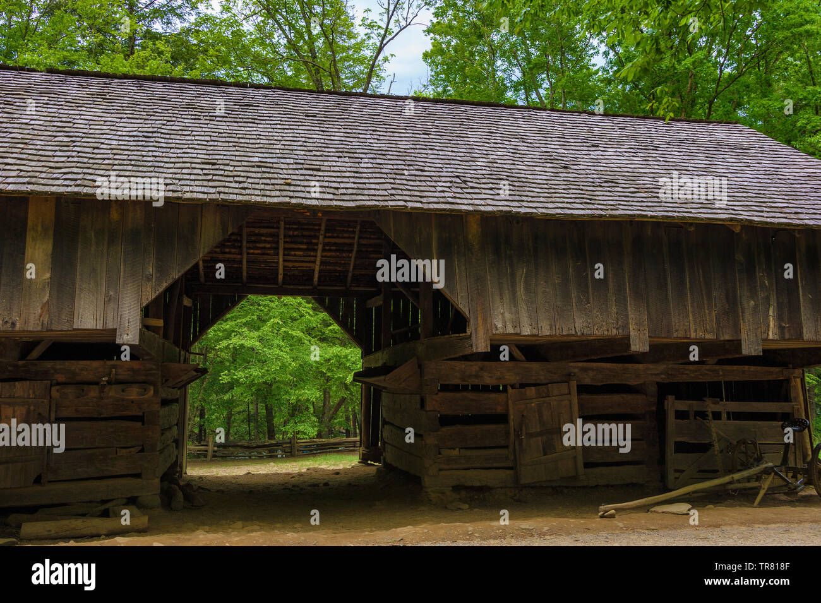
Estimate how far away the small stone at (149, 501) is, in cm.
918.0
